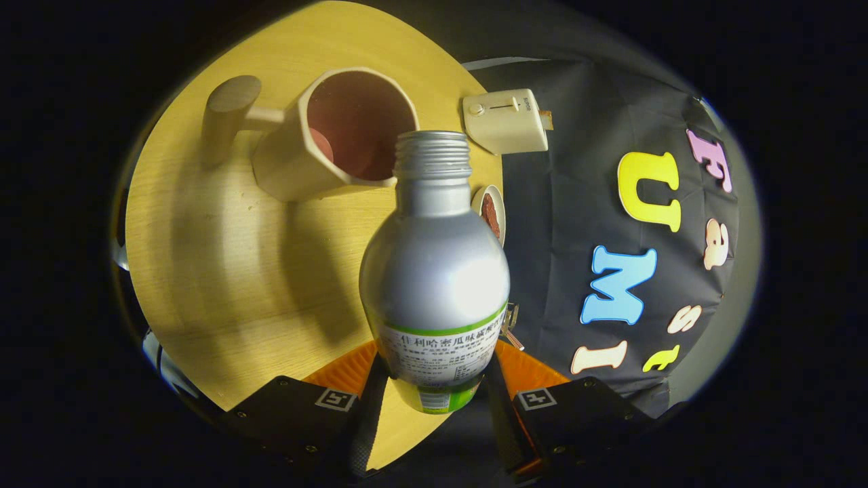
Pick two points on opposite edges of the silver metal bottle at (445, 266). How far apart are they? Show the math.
Physical span: about 6.0 cm
Edges: (360, 294), (501, 248)
Span in the image = sqrt((501 - 360)^2 + (294 - 248)^2) = 148 px
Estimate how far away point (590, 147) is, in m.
0.551
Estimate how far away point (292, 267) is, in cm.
20.7
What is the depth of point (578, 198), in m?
0.620
